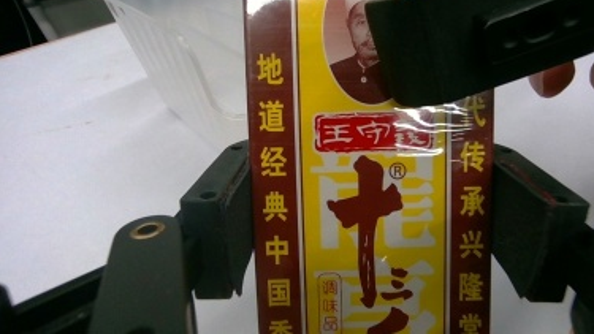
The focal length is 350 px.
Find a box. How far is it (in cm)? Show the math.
Position in the image: (369, 168)
Endpoints: (251, 144), (491, 144)
Apparent size = 491 - 251 = 240 px
True size ≈ 5.2 cm
Depth = focal length × true size / apparent size = 350 × 5.2 / 240 = 7.6 cm
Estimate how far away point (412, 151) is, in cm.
7.4
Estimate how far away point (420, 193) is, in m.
0.075
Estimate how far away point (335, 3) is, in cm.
7.2
